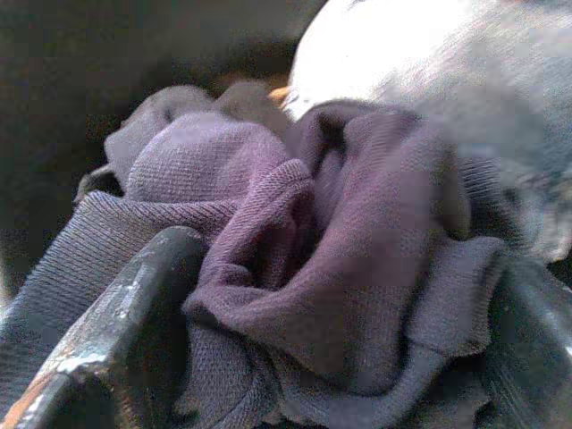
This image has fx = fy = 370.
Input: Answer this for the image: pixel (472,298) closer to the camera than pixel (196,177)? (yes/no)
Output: yes
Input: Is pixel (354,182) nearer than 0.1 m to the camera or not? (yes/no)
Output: yes
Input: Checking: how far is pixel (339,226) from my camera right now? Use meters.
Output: approx. 0.070 m
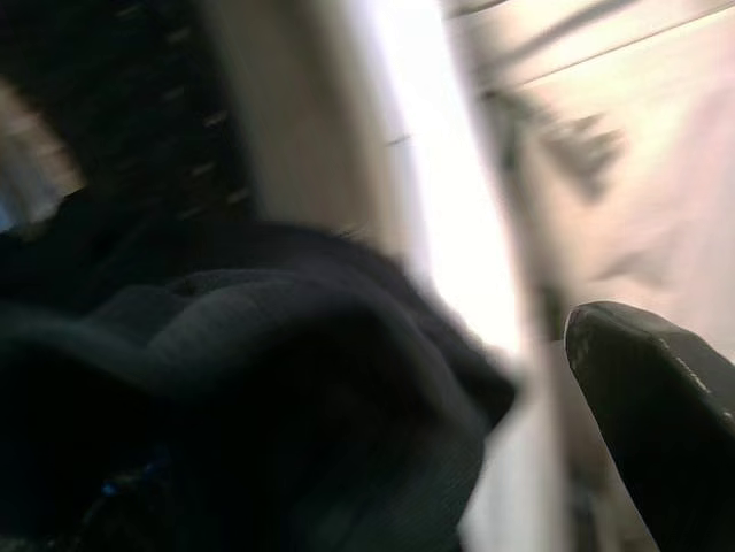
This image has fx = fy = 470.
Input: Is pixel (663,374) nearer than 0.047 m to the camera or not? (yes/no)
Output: no
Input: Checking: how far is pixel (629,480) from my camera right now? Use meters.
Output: approx. 0.079 m
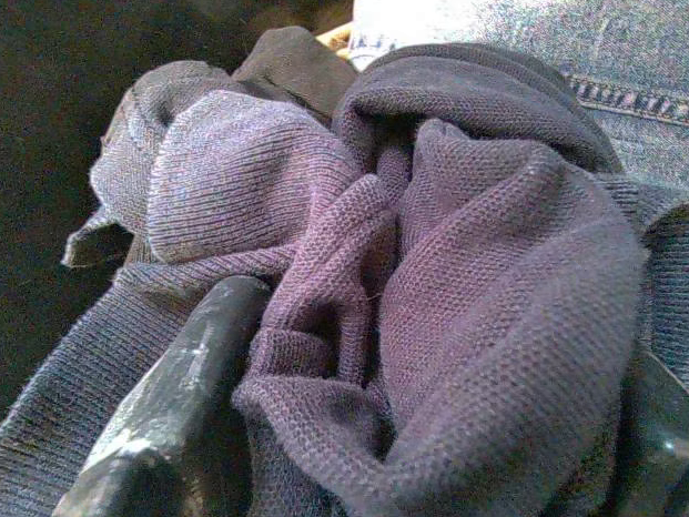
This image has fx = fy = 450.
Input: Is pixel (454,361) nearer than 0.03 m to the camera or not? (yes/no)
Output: no
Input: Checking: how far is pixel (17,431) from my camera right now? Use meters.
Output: approx. 0.078 m
